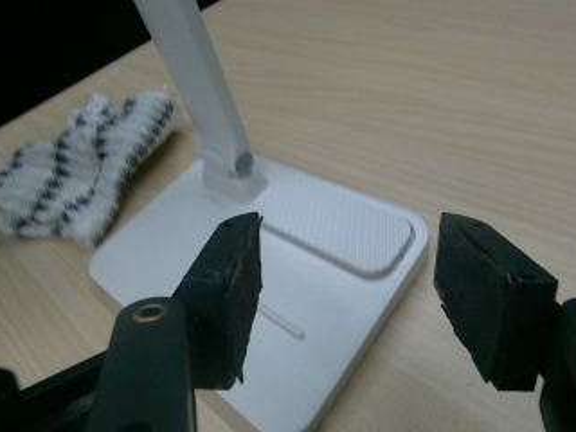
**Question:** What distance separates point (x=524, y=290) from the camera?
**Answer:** About 0.063 m.

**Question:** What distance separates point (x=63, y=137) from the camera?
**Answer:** About 0.300 m.

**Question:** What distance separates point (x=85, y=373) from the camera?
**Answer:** About 0.064 m.

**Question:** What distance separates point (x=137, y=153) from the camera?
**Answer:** About 0.285 m.

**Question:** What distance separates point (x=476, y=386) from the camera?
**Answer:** About 0.152 m.

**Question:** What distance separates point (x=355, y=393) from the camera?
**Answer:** About 0.163 m.

